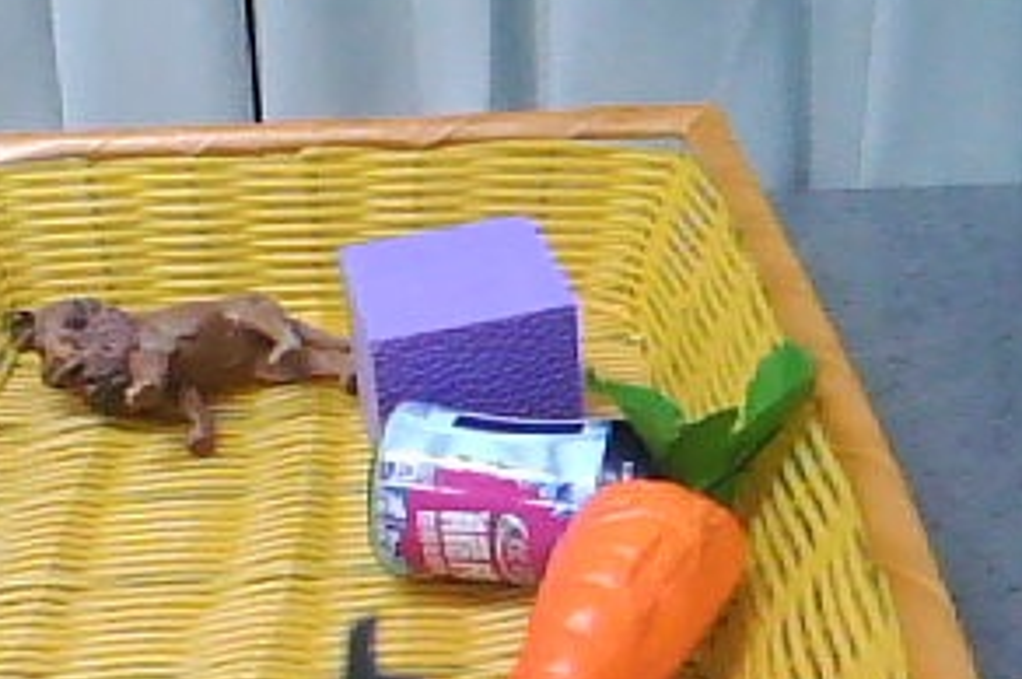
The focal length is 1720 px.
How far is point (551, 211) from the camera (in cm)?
61.3
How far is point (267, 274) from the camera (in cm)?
61.6
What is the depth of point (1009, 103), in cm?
72.6
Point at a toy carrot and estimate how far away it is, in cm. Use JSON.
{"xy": [649, 565], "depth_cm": 38.1}
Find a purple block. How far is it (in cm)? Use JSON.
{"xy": [463, 313], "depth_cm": 47.9}
